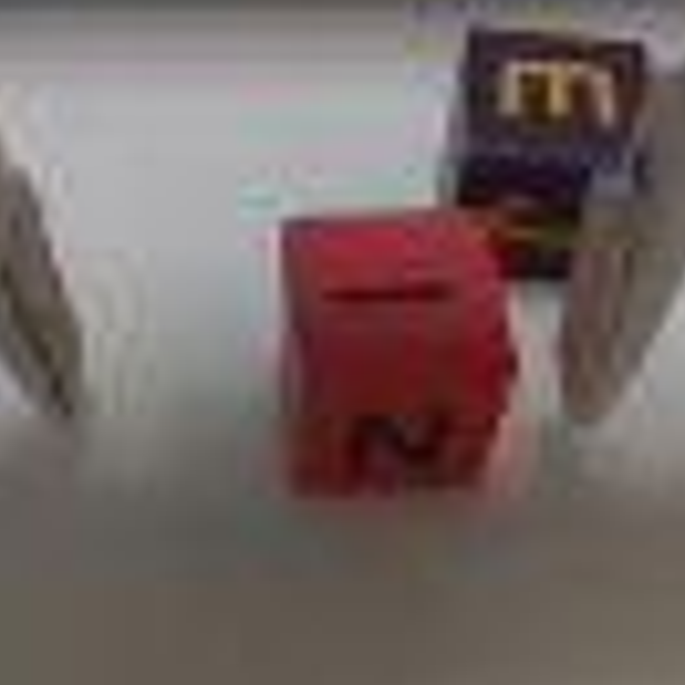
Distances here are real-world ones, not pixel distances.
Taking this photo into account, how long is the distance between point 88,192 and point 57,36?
0.045m

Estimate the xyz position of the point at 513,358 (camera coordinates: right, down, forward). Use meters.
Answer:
(0.025, 0.002, 0.158)

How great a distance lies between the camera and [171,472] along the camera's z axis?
0.186 m

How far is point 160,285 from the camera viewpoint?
208mm

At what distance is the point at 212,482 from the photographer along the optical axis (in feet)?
0.610

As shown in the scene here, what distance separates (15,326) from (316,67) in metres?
0.106

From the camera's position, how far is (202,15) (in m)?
0.249

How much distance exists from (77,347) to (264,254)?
42mm

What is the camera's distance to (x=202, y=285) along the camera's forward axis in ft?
0.683

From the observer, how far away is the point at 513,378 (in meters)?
0.159

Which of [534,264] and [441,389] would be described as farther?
[534,264]

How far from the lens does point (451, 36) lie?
0.820ft

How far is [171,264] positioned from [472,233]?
6.7cm

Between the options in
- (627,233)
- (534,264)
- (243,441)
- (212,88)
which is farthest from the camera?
(212,88)

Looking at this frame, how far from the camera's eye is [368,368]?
0.512 feet

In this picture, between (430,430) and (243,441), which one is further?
(243,441)

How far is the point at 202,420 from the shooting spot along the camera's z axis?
192 millimetres

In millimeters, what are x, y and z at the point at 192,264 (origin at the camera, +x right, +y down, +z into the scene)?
(-29, -15, 211)

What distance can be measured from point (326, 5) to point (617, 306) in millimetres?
123

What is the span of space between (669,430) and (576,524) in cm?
2.7

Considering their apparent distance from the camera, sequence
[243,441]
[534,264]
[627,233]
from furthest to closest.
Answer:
[534,264], [243,441], [627,233]

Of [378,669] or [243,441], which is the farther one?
[243,441]

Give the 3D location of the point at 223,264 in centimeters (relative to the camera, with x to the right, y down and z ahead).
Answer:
(-2.3, -1.5, 21.1)
